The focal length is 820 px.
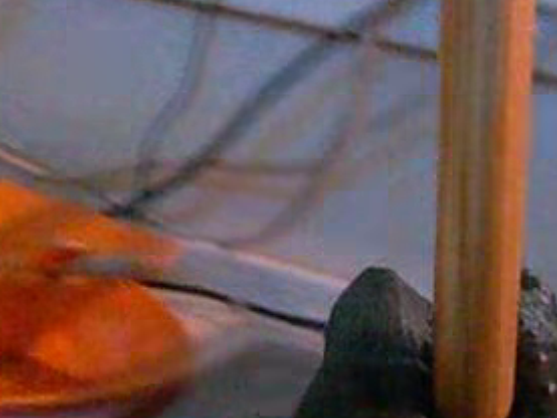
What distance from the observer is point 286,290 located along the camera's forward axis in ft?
1.747

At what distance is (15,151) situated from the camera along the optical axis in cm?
60.1

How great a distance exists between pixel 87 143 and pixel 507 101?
533mm

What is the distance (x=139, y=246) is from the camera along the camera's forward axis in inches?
17.53

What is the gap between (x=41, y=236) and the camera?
472 mm

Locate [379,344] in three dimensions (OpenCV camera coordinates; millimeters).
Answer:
(9, 13, 73)

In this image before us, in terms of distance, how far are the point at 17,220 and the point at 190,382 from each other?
0.486ft

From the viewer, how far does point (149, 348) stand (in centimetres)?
41.1

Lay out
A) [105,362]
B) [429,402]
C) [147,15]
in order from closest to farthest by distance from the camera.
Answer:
[429,402], [105,362], [147,15]

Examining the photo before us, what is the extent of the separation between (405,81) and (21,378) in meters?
0.267

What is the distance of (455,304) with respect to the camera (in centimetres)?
6.6

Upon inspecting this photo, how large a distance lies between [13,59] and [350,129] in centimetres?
25.4

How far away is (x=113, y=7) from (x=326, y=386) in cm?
52.5

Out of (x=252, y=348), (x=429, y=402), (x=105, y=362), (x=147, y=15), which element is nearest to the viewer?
(x=429, y=402)

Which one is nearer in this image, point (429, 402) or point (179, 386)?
point (429, 402)

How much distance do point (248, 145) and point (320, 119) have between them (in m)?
0.052

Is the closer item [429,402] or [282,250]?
[429,402]

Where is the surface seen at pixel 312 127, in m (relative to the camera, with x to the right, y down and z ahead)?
(0.022, -0.050, 0.510)

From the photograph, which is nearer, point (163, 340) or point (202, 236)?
point (163, 340)

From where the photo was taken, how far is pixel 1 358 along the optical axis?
38.9 centimetres

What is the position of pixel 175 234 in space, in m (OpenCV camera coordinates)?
(-0.068, 0.018, 0.561)

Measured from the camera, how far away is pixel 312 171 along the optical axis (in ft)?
1.692

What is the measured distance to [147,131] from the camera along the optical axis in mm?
555
